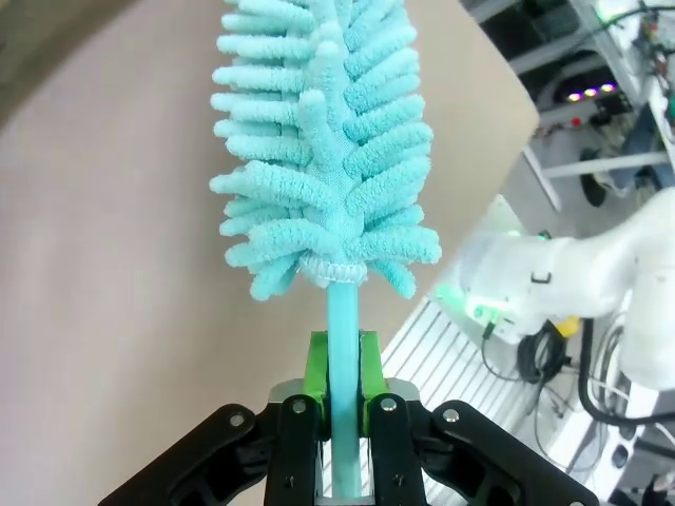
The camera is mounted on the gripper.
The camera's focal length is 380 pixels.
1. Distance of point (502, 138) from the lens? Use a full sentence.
The camera sees point (502, 138) at a depth of 46.9 centimetres.
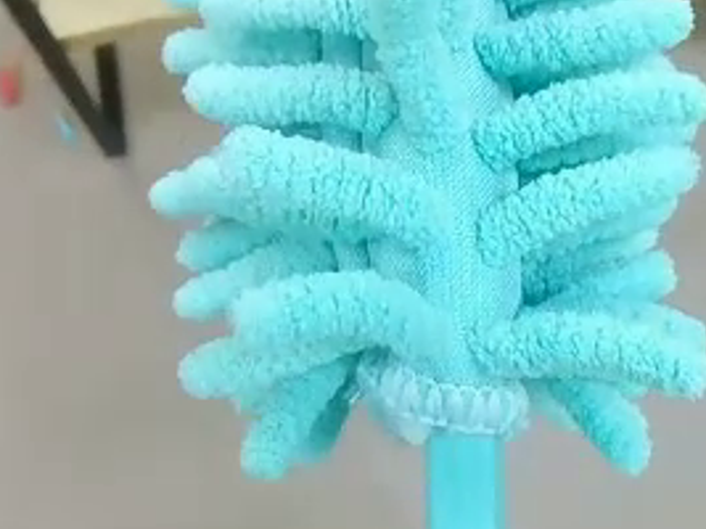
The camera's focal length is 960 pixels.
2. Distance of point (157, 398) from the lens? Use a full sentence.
The camera sees point (157, 398) at a depth of 51.0 centimetres.
